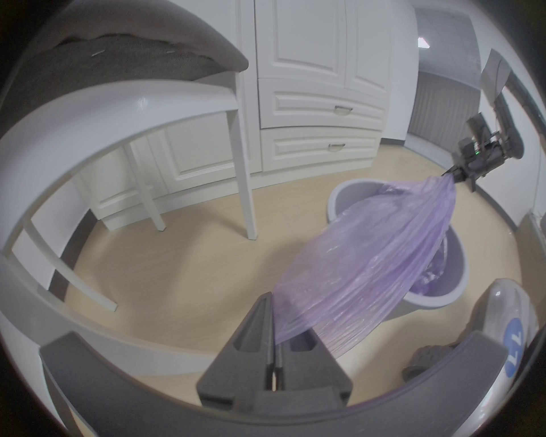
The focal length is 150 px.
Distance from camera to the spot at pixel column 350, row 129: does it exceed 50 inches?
No
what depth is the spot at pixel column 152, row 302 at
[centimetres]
29.2 centimetres, roughly.
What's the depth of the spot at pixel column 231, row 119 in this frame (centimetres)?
Somewhere near 23.4 centimetres.
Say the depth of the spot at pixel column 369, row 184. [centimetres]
Approximately 23.4 centimetres.
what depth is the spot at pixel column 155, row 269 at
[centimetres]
Roughly 36.5 centimetres from the viewpoint.
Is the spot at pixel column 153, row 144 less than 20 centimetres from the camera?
No
